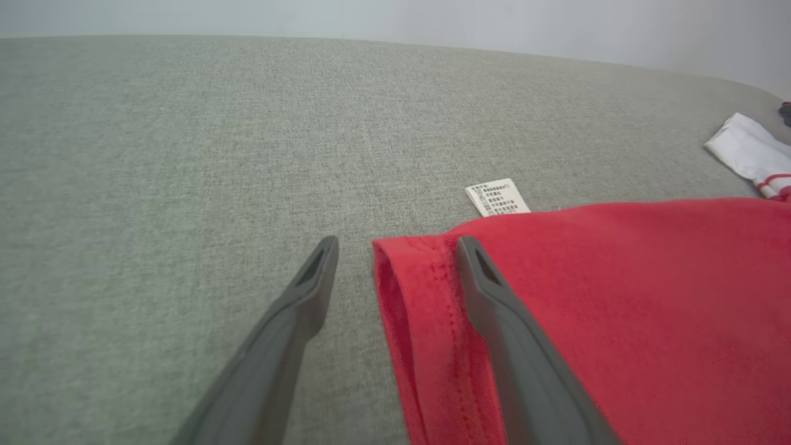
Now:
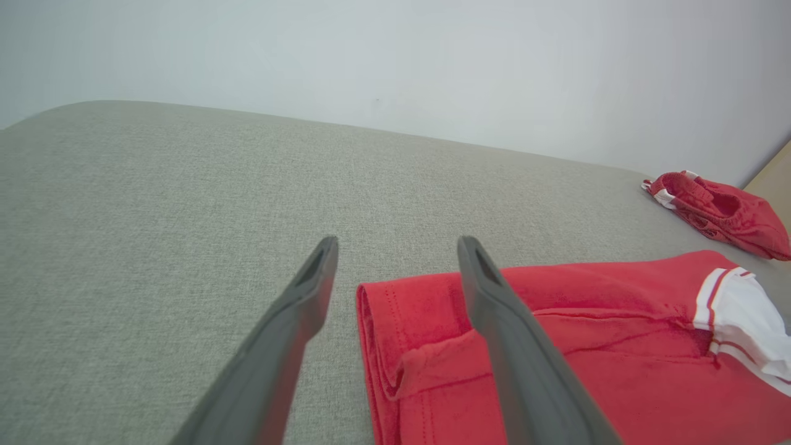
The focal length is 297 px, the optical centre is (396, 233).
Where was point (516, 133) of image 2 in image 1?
[581, 33]
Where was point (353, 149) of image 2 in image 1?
[360, 94]
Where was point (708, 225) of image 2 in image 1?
out of view
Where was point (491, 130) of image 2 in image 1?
[547, 30]
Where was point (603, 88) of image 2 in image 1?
out of view
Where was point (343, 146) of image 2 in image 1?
[339, 88]
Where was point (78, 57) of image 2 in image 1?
out of view
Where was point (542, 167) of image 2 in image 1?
[659, 93]
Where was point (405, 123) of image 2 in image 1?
[423, 27]
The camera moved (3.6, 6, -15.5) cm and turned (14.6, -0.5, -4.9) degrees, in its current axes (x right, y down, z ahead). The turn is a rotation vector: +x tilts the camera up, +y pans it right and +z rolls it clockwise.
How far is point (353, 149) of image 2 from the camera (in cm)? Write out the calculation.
In image 1: (360, 94)
Lens distortion: small
Without the rotation = (360, 94) rotated by (-14.6, 0.5, 4.9) degrees = (373, 176)
Shift in y = 176 − 149 = 27 px
Pixels from centre = 176 − 233 = -57 px
Depth = (focal length × move down − pixels from centre × move ahead) / shift = (297 × 6 − (-57) × (-15.5)) / 27 = (1782 − 883.5) / 27 = 898.5 / 27 = 33.3 cm
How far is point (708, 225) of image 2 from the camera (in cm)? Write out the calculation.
In image 1: out of view, so can't triangulate
Depth by eye ≈ 38.3 cm
